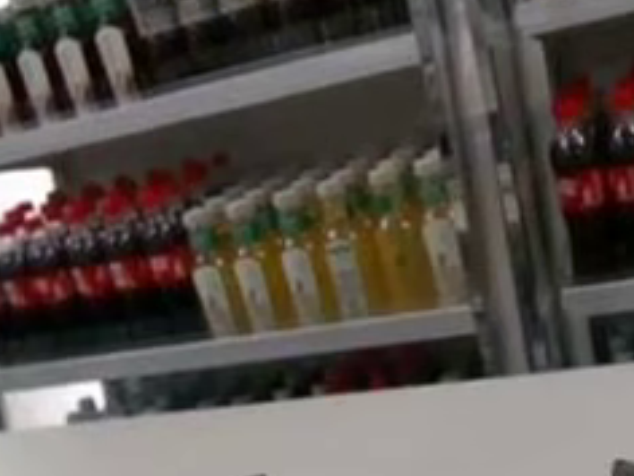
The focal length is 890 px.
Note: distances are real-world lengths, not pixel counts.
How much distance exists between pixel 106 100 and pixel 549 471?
1.034 m

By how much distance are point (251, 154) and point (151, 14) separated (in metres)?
0.342

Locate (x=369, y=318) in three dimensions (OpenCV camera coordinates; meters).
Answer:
(0.075, 0.112, 1.227)

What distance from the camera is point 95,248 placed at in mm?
1399

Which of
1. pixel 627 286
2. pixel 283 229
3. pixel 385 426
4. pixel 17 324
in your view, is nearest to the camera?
pixel 385 426

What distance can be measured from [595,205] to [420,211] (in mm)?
237

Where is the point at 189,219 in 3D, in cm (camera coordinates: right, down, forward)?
(-18.0, -2.5, 132.4)

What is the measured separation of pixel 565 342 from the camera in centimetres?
114.1

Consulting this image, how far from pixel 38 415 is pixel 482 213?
162.0 centimetres

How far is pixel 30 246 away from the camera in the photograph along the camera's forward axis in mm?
1448

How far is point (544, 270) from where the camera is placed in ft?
3.717

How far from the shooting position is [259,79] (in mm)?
1240

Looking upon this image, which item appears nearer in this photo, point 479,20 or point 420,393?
point 420,393

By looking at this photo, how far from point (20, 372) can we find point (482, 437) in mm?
1074

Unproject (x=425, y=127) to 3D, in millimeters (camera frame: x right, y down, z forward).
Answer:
(179, -177, 1450)

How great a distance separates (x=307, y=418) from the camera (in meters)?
0.708

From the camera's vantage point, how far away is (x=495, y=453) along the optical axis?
55.9 centimetres

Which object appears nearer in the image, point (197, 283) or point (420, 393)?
point (420, 393)

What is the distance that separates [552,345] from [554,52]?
0.463m

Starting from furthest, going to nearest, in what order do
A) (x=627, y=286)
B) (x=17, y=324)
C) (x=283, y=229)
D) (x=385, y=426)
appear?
1. (x=17, y=324)
2. (x=283, y=229)
3. (x=627, y=286)
4. (x=385, y=426)

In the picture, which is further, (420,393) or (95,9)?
(95,9)

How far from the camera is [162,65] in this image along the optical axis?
1.332 meters

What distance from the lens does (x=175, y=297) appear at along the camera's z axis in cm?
136.4
